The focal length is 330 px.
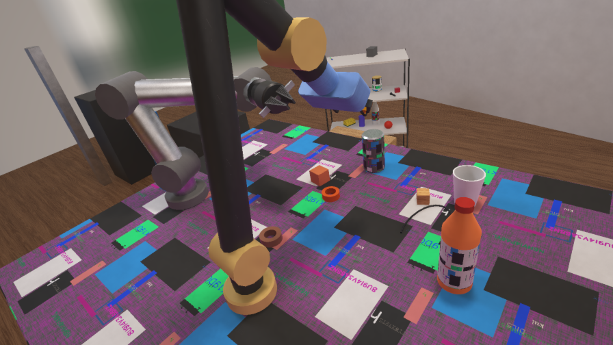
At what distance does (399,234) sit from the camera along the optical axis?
2.615 feet

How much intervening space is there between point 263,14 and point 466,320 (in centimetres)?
61.5

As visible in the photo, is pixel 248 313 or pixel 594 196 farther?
pixel 594 196

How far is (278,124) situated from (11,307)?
1.03m

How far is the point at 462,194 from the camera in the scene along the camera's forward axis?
81.6 cm

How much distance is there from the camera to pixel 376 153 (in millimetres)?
994

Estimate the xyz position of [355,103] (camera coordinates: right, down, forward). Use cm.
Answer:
(9.5, -13.5, 65.0)

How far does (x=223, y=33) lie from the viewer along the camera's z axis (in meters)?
0.47

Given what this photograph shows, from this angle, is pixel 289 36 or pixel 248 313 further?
pixel 248 313

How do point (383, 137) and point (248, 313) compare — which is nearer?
point (248, 313)

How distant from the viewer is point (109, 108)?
0.88 m

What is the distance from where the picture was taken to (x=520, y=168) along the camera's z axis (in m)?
2.51

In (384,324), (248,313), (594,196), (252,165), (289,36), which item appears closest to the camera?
(289,36)

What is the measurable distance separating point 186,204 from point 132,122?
0.27 meters

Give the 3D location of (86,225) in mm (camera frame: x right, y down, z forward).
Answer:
(-669, 161, 1016)

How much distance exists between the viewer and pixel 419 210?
0.85 m

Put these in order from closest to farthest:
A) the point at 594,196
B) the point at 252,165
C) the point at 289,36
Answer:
the point at 289,36
the point at 594,196
the point at 252,165

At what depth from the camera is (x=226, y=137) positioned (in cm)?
51.8

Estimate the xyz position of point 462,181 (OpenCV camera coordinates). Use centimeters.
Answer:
(37.1, 2.0, 79.3)

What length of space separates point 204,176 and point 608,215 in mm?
1117

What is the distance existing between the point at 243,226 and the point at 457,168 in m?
0.56

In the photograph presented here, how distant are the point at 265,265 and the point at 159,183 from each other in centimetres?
51.2

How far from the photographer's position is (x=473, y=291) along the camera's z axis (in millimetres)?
640
